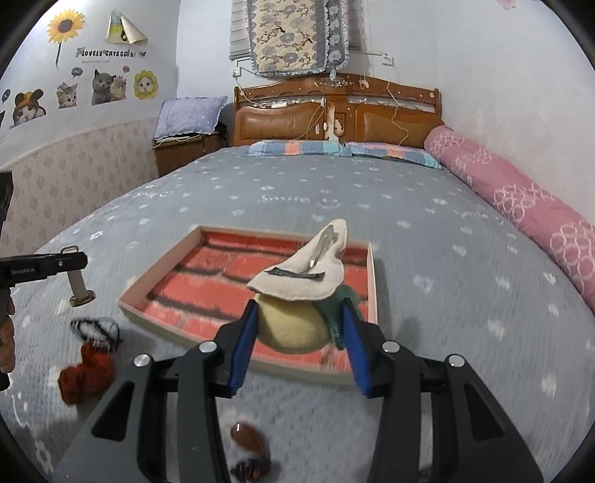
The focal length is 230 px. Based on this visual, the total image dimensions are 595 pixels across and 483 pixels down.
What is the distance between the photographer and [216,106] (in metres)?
1.630

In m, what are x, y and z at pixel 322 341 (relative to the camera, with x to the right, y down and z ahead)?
(0.012, 0.049, 0.108)

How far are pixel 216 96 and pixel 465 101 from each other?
2.107m

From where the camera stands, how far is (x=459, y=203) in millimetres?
647

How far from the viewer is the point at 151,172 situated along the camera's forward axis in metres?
1.732

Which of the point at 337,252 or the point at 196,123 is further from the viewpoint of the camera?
the point at 196,123

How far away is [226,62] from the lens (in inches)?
61.85

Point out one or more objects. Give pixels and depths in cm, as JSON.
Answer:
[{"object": "brick-patterned tray", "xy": [372, 282], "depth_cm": 29.3}, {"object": "plush hair clip", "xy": [297, 297], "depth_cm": 10.6}]

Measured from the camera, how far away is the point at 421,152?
1.312 metres

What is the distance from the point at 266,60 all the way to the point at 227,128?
2.369 feet

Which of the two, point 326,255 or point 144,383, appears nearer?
point 144,383

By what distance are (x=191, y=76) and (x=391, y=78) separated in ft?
6.209

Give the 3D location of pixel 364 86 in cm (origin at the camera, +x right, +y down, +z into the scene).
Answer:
(54.4, -128.4, 149.2)

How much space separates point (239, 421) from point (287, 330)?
14.6cm

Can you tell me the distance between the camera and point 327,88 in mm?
1565

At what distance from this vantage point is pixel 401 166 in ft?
3.745

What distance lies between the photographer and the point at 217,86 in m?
1.706

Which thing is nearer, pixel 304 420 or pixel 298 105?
pixel 304 420
